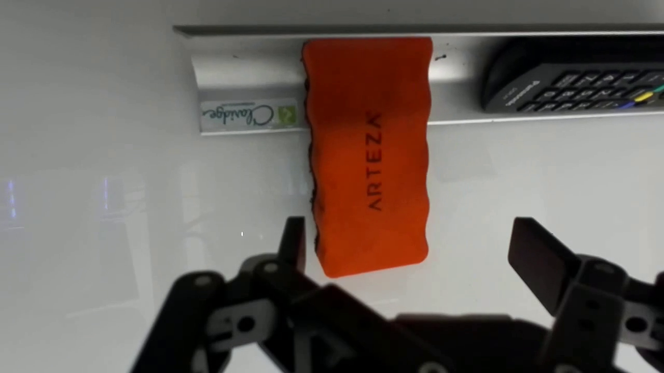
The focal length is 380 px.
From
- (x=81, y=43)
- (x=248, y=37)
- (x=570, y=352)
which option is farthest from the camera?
(x=81, y=43)

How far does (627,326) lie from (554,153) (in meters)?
0.156

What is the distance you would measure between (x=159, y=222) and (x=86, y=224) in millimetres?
40

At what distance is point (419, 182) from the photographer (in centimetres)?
18.0

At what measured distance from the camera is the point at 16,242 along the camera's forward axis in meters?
0.216

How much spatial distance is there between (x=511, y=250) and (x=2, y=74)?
262 millimetres

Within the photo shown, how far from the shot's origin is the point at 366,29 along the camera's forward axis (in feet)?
0.522

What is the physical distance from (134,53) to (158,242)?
0.107m

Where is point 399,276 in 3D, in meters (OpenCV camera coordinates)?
(0.043, 0.059, 0.255)

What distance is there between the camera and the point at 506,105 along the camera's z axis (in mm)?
209

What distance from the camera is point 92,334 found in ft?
0.790

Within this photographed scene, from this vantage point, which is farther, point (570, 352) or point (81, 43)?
point (81, 43)

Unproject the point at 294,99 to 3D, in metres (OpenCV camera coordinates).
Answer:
(-0.021, -0.047, 0.203)

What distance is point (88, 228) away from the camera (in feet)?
0.719

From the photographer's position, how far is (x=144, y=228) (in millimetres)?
223

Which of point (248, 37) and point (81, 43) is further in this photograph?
point (81, 43)

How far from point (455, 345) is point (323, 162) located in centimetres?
10.2

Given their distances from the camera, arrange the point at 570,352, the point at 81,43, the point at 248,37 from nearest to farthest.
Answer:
the point at 570,352 → the point at 248,37 → the point at 81,43

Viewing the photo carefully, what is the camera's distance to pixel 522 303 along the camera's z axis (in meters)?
0.280

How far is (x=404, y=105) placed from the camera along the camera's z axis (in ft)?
0.557

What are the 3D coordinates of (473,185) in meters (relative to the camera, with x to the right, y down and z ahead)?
(0.089, -0.002, 0.244)

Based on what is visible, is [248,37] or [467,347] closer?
[467,347]

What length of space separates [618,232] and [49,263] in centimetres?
37.3
